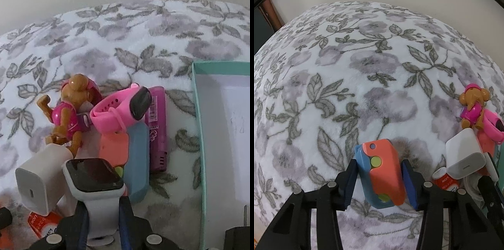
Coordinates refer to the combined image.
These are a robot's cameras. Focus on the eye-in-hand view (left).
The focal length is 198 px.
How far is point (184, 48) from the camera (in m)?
0.20
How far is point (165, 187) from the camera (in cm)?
14.6
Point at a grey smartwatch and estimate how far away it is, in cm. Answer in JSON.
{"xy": [96, 180], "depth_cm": 12.0}
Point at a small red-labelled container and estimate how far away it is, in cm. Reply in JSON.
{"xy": [45, 224], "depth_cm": 14.3}
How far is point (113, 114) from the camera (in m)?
0.14
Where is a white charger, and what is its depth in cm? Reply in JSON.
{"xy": [42, 180], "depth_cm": 12.5}
